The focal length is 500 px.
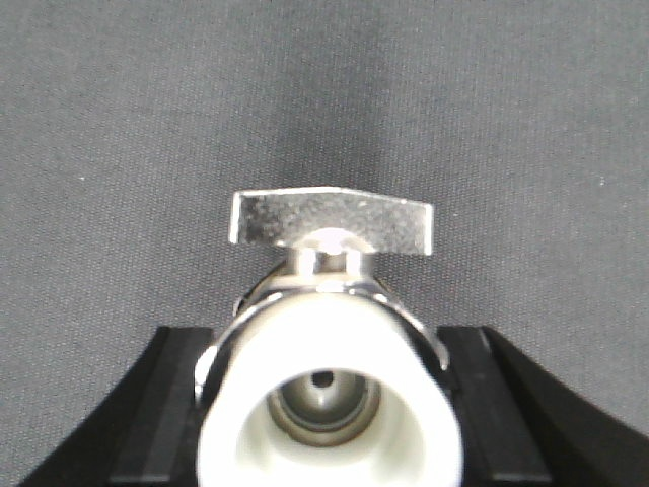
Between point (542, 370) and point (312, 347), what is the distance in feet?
0.149

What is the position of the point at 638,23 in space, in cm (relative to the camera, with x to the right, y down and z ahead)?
(18.2, -11.8, 29.1)

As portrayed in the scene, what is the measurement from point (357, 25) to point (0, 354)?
24.9 cm

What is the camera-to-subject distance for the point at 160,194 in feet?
0.847

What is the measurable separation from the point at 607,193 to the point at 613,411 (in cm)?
11.0

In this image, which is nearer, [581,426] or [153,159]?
[581,426]

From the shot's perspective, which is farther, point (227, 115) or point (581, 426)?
point (227, 115)

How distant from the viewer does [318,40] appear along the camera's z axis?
27.8 centimetres

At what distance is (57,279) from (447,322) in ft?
0.637

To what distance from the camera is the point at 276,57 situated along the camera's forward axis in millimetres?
275

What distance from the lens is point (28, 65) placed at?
10.62 inches

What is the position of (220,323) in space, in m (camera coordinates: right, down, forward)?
(-0.047, 0.044, 0.229)

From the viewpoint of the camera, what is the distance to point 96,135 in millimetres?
263

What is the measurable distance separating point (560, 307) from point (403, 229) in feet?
0.576

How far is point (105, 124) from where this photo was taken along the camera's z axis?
26.4cm

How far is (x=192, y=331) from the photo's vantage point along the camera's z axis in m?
0.109

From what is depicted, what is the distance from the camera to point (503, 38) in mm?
280

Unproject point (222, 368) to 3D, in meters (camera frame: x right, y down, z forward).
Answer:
(-0.019, 0.026, 0.093)

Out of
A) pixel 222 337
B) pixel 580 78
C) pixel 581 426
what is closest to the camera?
pixel 581 426

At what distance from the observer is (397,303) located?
9.9 cm

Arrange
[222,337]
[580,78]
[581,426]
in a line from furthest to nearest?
[580,78], [222,337], [581,426]

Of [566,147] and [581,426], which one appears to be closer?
[581,426]

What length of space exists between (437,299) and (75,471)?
201 millimetres
